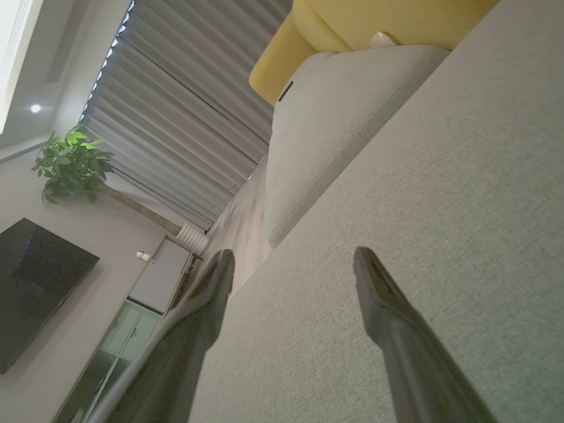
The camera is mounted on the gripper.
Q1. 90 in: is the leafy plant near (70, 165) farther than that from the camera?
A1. Yes.

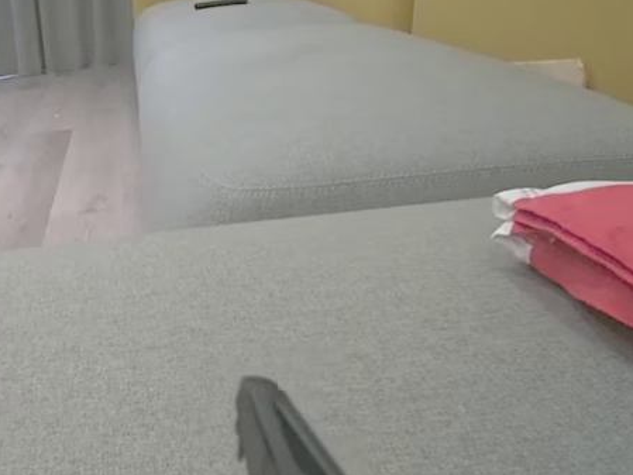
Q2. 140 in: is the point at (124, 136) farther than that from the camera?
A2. No.

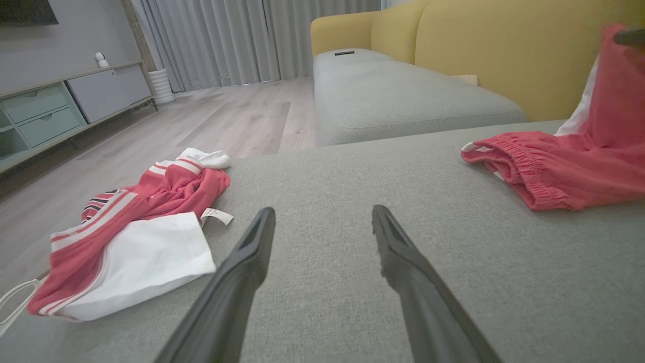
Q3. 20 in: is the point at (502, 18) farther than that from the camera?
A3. Yes.

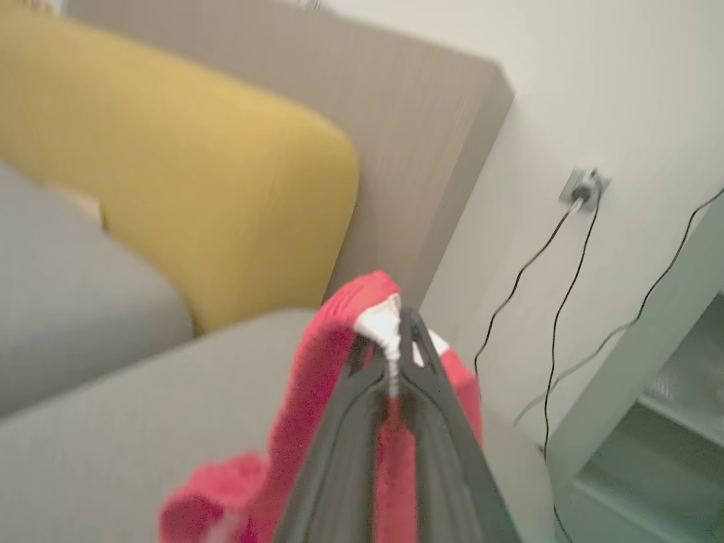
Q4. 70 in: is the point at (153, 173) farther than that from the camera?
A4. No.

